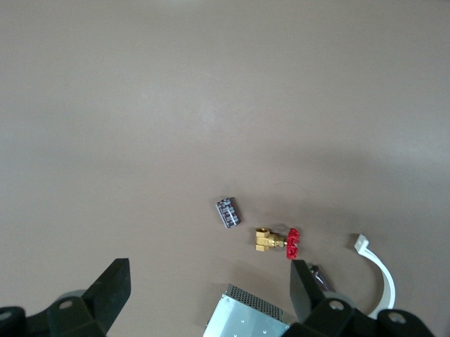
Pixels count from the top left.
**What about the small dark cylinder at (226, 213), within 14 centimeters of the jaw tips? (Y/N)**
N.

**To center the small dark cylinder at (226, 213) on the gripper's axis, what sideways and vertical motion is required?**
Right 0.9 centimeters, down 3.5 centimeters.

